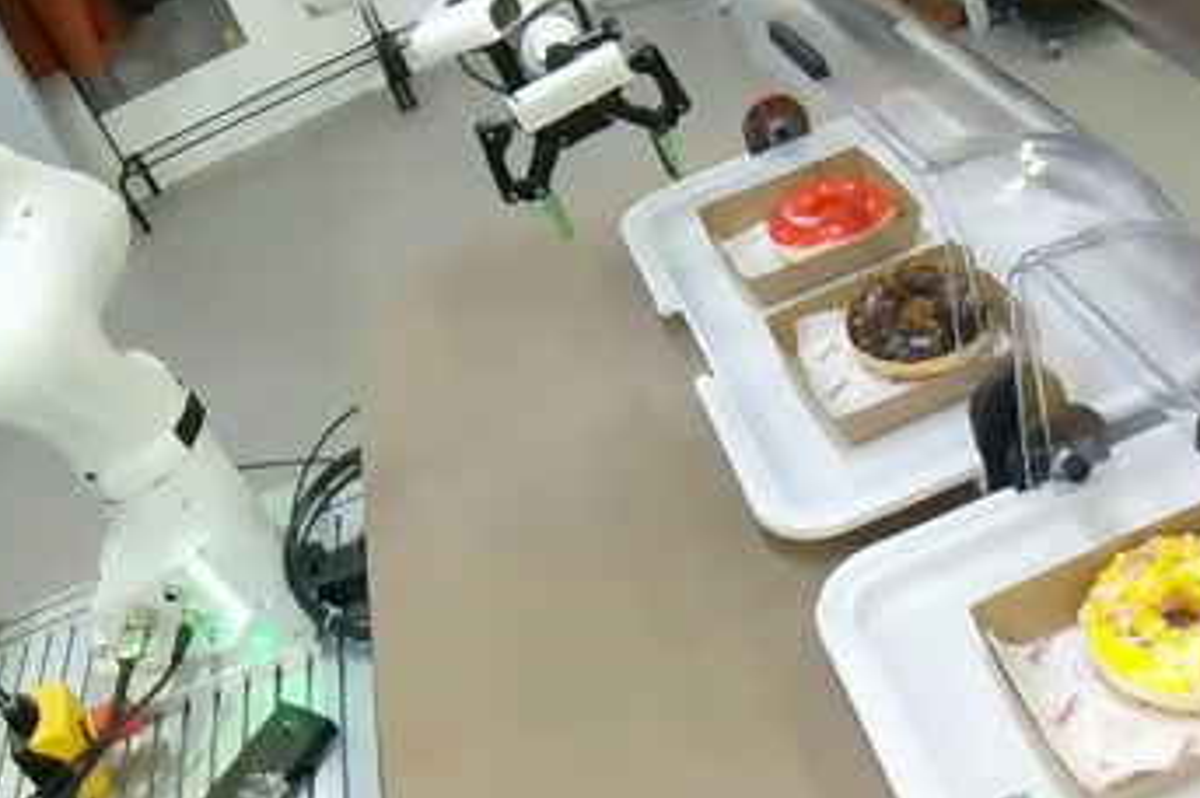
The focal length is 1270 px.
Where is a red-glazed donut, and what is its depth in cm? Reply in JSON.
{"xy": [834, 211], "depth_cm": 90.2}
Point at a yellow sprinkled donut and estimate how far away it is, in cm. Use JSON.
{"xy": [1184, 614], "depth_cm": 54.5}
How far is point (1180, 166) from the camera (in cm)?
238.2
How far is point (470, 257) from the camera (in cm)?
114.3
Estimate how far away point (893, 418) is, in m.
0.734
